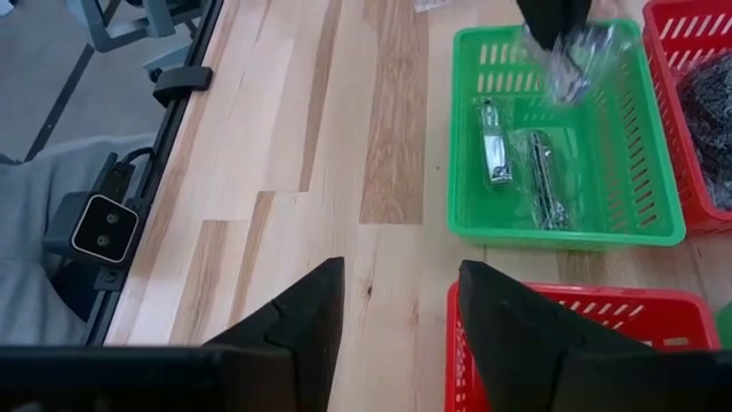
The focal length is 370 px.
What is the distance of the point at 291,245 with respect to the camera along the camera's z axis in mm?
282

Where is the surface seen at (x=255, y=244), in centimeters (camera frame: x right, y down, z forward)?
(-8.4, 2.8, 28.8)

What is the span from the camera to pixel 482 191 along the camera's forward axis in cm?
26.6

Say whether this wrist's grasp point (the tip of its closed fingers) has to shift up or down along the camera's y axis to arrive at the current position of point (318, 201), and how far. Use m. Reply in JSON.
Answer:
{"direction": "up", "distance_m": 0.023}

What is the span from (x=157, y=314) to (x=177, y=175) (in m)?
0.121

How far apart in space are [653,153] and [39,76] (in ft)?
8.820

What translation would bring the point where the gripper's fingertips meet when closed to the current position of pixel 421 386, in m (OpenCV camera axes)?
(0.024, 0.090, 0.116)

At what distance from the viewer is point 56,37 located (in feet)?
6.898

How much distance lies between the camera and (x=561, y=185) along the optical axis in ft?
0.837

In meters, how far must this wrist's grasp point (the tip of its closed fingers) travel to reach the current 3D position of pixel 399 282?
0.150

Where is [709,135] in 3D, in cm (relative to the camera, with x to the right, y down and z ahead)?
(21.2, -4.4, 22.6)

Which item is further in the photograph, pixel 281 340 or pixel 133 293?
pixel 133 293

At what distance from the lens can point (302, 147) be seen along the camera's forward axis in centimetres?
31.7

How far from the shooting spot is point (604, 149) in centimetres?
25.4

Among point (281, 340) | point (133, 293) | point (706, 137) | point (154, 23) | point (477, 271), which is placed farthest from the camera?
point (154, 23)

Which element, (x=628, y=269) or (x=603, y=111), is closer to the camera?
(x=628, y=269)

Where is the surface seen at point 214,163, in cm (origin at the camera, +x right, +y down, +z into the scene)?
(-13.3, -4.0, 32.9)

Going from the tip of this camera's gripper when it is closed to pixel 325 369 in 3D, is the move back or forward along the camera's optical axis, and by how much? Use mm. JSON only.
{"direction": "back", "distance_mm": 27}

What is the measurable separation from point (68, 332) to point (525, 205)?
376mm

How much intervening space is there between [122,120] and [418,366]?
194.2 centimetres

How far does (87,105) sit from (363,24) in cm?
199.7

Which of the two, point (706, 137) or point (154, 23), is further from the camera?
point (154, 23)

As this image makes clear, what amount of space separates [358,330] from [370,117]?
6.81 inches

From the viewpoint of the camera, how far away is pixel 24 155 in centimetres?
174.4

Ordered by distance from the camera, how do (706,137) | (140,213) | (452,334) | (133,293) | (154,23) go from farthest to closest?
(154,23)
(140,213)
(133,293)
(706,137)
(452,334)

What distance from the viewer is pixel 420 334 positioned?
9.38 inches

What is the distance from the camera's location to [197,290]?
11.07 inches
